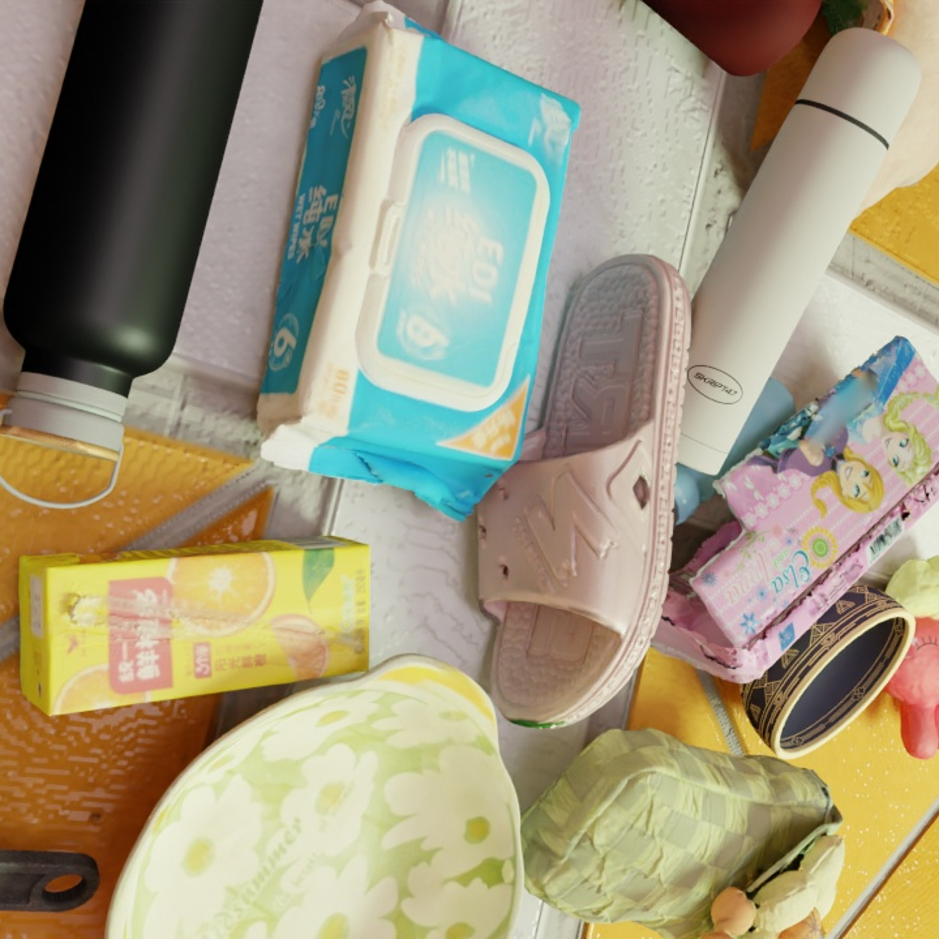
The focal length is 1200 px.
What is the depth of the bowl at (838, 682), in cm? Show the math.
Opposite edges: (760, 737), (904, 608)
True size across the line of sight ≈ 11.4 cm
Size in pixels = √((904 − 760)² + (737 − 608)²) = 193 px
Distance = focal length × true size ÷ size in pixels = 1200 × 11.4 ÷ 193 = 70.9 cm
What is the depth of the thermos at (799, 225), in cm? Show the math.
Opposite edges: (903, 44), (678, 463)
True size across the line of sight ≈ 23.6 cm
Size in pixels = √((903 − 678)² + (463 − 44)²) = 476 px
Distance = focal length × true size ÷ size in pixels = 1200 × 23.6 ÷ 476 = 59.5 cm
